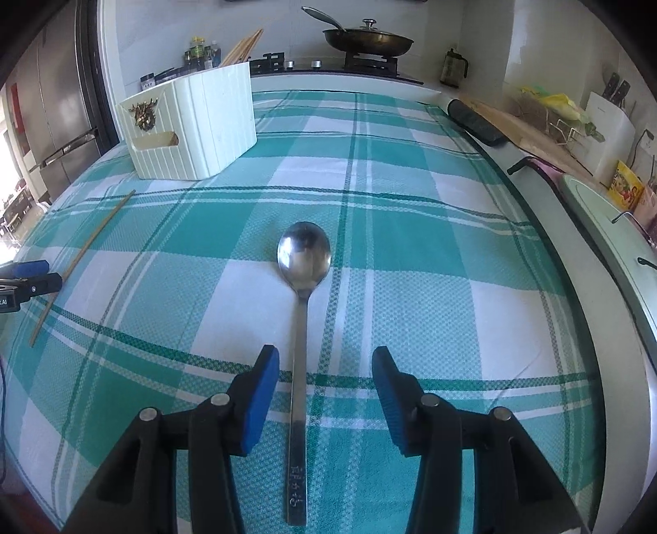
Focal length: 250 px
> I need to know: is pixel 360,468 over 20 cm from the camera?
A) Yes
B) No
B)
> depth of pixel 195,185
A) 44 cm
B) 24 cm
B)
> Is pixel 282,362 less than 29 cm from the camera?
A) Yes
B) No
A)
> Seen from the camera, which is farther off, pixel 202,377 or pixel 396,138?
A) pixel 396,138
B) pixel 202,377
A)
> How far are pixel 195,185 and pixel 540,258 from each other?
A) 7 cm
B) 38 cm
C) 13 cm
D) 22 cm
B)
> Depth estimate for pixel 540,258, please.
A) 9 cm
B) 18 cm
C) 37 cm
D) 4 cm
B)
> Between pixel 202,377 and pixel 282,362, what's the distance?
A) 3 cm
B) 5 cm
B)
